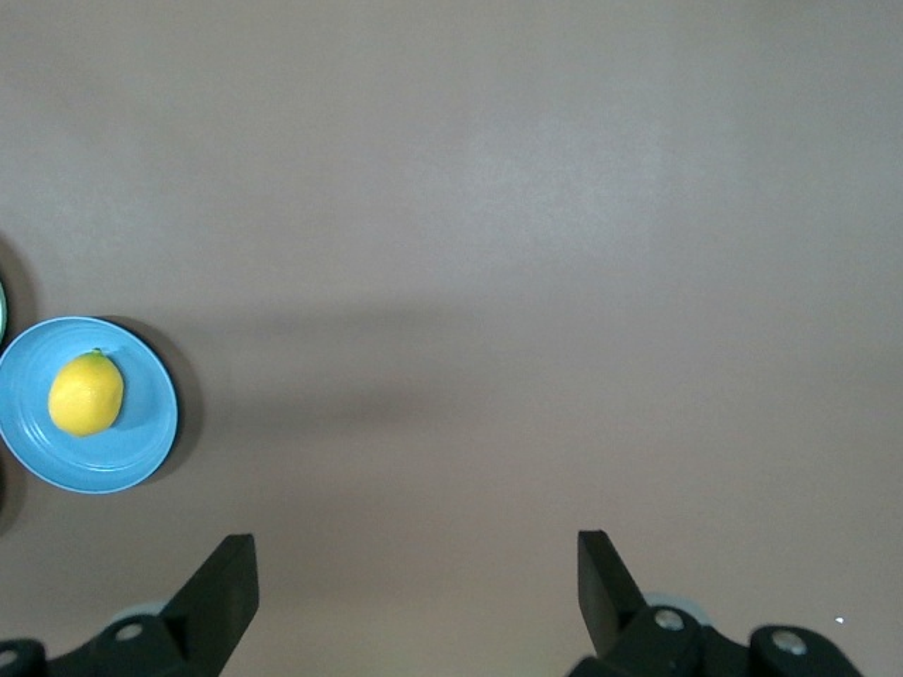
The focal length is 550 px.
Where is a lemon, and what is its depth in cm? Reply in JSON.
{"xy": [86, 391], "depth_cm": 54.2}
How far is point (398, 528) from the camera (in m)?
0.63
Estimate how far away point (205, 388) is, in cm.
60.1
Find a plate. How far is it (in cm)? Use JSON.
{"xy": [107, 461], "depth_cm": 60.3}
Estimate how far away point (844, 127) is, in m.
0.55
